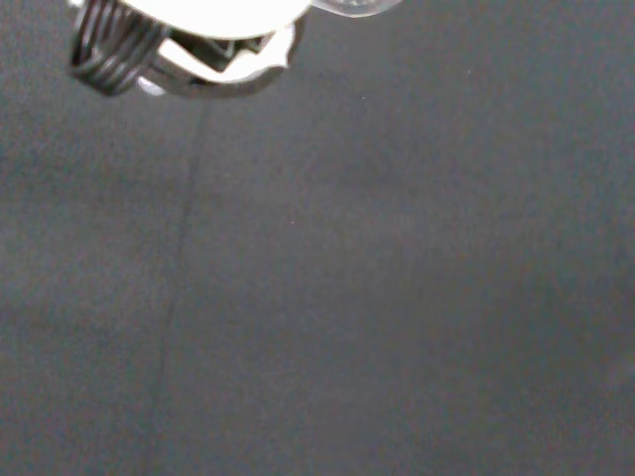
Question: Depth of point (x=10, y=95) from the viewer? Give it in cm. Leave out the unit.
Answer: 24.5

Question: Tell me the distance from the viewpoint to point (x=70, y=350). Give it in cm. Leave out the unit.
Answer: 21.1

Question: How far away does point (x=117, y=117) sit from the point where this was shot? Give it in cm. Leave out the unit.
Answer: 25.6

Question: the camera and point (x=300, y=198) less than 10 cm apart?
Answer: no

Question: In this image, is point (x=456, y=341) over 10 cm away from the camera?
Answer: yes

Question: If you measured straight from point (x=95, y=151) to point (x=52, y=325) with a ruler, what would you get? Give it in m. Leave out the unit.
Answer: 0.074

